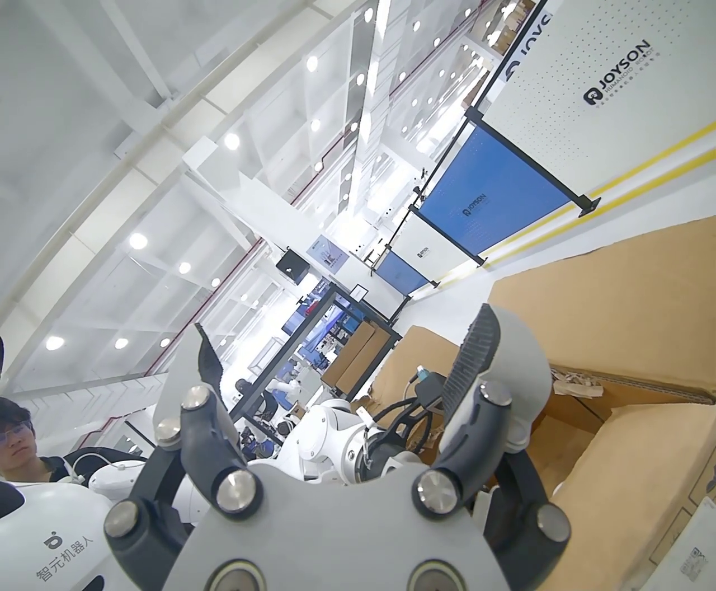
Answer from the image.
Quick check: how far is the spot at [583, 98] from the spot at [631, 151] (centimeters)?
~36.1 cm

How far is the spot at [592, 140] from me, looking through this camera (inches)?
~48.7 in

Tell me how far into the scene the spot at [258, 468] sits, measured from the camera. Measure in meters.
~0.062 m

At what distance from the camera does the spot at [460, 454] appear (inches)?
~2.5 in

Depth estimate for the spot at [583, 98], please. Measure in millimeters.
~1117 mm

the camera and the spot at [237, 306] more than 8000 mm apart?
no

